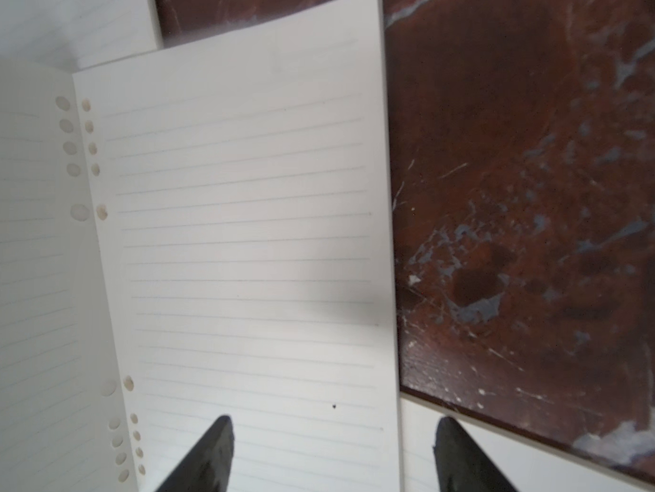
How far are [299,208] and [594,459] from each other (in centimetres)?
13.7

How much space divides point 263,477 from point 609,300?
0.16 meters

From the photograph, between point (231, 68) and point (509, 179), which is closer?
point (509, 179)

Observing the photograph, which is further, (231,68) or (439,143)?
(231,68)

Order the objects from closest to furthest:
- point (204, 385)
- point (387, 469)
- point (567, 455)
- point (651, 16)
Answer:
1. point (651, 16)
2. point (567, 455)
3. point (387, 469)
4. point (204, 385)

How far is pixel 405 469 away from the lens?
13.2 cm

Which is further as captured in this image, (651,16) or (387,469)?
(387,469)

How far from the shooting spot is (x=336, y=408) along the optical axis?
0.452 ft

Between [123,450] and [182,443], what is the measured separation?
3.9 cm

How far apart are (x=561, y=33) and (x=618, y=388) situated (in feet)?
0.36

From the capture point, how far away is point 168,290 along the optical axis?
160mm

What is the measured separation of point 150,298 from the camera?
0.540 ft

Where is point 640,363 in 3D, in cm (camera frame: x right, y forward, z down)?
(10.3, 10.2, 3.6)

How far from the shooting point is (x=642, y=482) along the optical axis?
10.6cm

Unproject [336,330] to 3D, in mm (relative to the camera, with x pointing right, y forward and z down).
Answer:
(4, 134, 33)

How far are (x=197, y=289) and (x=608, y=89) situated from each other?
17.2cm

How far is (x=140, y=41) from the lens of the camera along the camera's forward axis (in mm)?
150

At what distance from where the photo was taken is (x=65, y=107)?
16.0 centimetres

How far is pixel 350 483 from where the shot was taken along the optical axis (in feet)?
0.46

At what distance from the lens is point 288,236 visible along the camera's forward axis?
136 mm

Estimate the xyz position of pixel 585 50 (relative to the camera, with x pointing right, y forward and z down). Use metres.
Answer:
(0.080, 0.097, -0.057)

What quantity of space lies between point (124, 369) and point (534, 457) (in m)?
0.20

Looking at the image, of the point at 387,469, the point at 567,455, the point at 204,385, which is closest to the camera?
the point at 567,455
